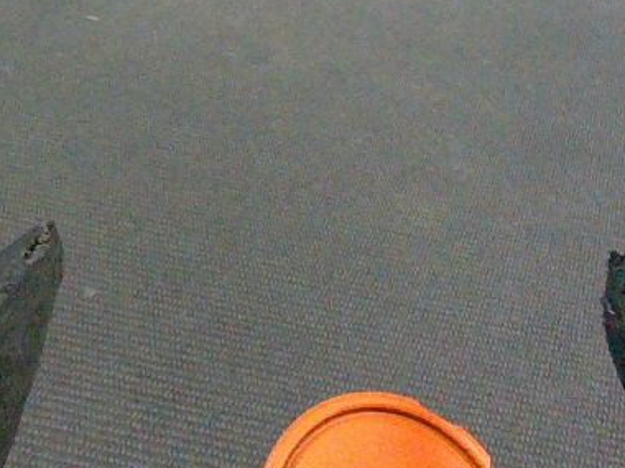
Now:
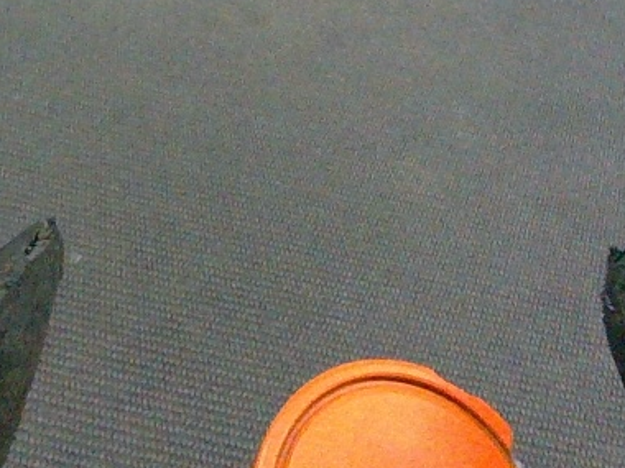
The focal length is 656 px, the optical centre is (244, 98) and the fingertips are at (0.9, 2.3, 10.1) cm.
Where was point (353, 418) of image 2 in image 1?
[348, 446]
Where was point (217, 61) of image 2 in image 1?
[223, 99]
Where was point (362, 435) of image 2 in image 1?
[356, 464]
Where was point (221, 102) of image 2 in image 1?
[226, 139]
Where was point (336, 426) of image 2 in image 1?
[331, 454]
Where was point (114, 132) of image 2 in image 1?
[125, 170]
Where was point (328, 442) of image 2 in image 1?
out of view
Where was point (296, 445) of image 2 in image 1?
out of view
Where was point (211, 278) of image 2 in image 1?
[218, 310]
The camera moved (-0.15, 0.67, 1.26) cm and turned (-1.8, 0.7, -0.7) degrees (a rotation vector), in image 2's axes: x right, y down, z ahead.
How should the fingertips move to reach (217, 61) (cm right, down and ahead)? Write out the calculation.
Match in image 1: (223, 99)
Lens distortion: small
With the camera's turn undone = (223, 99) rotated by (1.8, -0.7, 0.7) degrees = (215, 78)
Parallax in y = 78 - 61 = 17 px
Pixels from centre = 78 - 98 = -20 px
Depth = (focal length * move down - pixels from centre * move ahead) / parallax = (656 * 0.67 - (-20) * 1.26) / 17 = (439.52 - (-25.2)) / 17 = 464.72 / 17 = 27.3 cm
Right of the camera = (x - centre x) * depth / focal length = (217 - 244) * 27.3 / 656 = -1.1 cm
Down from the camera = (y - centre y) * depth / focal length = (61 - 98) * 27.3 / 656 = -1.5 cm
Offset = (right, down, depth) - fingertips = (-1.1, -1.5, 27.3) - (0.9, 2.3, 10.1) = (-2.0, -3.8, 17.2) cm
Would the fingertips close on that exact spot? no
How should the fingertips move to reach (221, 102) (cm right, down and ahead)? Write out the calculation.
Match in image 1: (226, 139)
Lens distortion: small
With the camera's turn undone = (226, 139) rotated by (1.8, -0.7, 0.7) degrees = (218, 118)
Parallax in y = 118 - 102 = 16 px
Pixels from centre = 118 - 98 = 20 px
Depth = (focal length * move down - pixels from centre * move ahead) / parallax = (656 * 0.67 - 20 * 1.26) / 16 = (439.52 - 25.2) / 16 = 414.32 / 16 = 25.9 cm
Right of the camera = (x - centre x) * depth / focal length = (221 - 244) * 25.9 / 656 = -0.9 cm
Down from the camera = (y - centre y) * depth / focal length = (102 - 98) * 25.9 / 656 = 0.2 cm
Offset = (right, down, depth) - fingertips = (-0.9, 0.2, 25.9) - (0.9, 2.3, 10.1) = (-1.8, -2.1, 15.8) cm
Would the fingertips close on that exact spot? no
